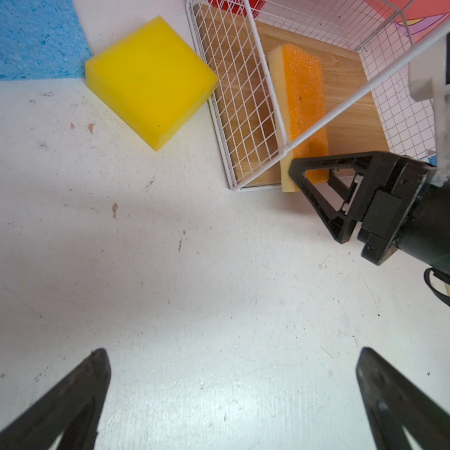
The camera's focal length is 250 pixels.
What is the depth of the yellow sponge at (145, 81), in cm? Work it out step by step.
Real size ≈ 8.6 cm
Edges: (115, 112), (185, 42)
Size in pixels = √((185 − 115)² + (112 − 42)²) = 99 px
Distance = focal length × real size / size in pixels = 250 × 8.6 / 99 = 21.7 cm
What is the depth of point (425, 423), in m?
0.063
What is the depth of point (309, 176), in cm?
23.3
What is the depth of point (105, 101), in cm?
20.4
